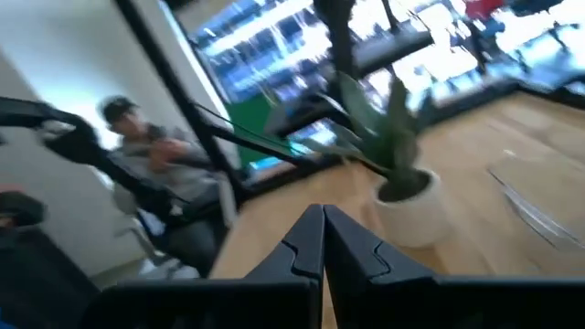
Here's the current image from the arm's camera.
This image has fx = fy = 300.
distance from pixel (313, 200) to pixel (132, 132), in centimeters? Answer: Close to 130.1 cm.
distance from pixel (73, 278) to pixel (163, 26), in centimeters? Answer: Close to 262.3 cm.
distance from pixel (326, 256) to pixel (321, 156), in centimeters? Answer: Close to 75.1 cm.
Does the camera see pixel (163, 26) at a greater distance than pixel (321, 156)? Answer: Yes.
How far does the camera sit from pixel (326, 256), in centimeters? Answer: Its depth is about 8.8 cm.
